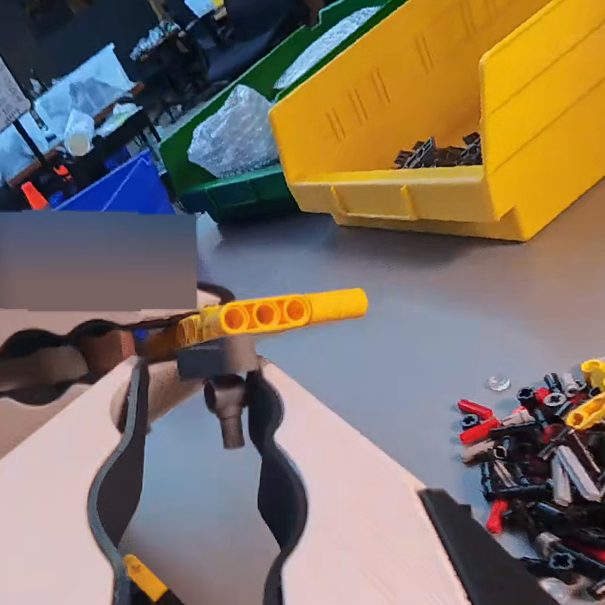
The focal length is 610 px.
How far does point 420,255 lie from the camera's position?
414 millimetres

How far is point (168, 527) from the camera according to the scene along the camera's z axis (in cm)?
29.7

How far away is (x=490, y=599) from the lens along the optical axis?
0.075 metres

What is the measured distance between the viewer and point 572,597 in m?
0.184

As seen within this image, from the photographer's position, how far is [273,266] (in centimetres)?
52.4

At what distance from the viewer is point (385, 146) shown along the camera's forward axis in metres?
0.535

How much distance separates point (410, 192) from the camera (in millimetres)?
387
